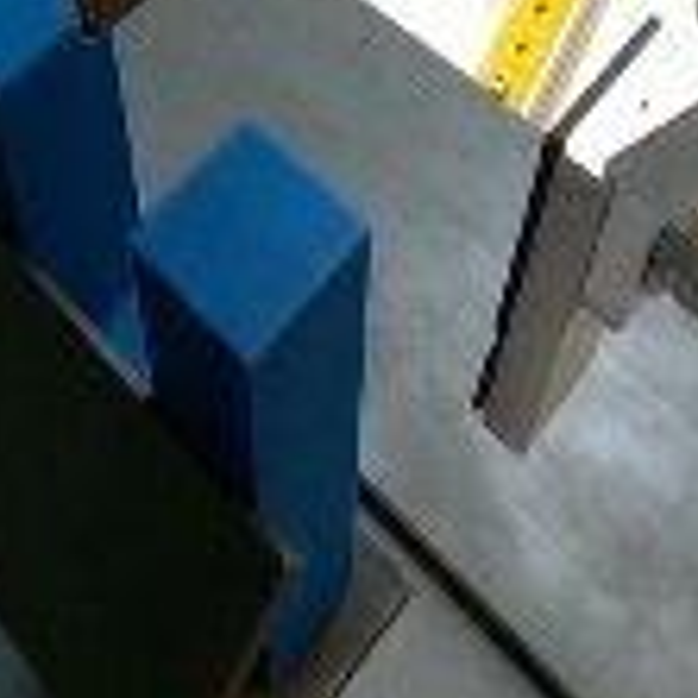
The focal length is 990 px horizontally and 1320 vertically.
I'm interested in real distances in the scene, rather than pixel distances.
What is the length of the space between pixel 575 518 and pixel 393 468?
76 millimetres

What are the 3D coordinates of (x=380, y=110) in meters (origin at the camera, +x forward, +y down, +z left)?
(0.531, -0.095, -0.016)

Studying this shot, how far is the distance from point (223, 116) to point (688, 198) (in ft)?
1.439

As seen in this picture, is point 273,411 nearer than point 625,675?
Yes

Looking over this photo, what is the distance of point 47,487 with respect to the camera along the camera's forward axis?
19.4 cm

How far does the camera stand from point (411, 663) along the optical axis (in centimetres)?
32.4

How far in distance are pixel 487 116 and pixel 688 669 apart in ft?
0.792

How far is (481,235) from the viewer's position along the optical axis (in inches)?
19.34

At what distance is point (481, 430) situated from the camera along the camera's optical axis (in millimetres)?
433

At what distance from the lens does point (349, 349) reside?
7.21 inches

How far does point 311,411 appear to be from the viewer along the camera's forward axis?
18.1 cm

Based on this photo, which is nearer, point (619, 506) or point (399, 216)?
point (619, 506)

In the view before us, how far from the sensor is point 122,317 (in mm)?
238

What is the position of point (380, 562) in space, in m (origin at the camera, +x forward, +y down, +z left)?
(0.251, 0.040, -0.007)

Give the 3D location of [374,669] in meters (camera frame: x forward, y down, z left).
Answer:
(0.302, 0.073, -0.007)

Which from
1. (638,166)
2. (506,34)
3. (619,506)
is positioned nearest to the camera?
(638,166)

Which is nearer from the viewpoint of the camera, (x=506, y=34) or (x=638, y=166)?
(x=638, y=166)

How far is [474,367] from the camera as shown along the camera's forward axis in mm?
450

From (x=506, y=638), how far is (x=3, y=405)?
9.85 inches

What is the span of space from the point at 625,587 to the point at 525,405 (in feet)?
0.986

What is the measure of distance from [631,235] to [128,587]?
0.380ft

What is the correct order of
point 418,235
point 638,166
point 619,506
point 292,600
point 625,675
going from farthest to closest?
point 418,235 > point 619,506 > point 625,675 > point 292,600 > point 638,166

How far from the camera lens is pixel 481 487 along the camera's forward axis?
419 millimetres
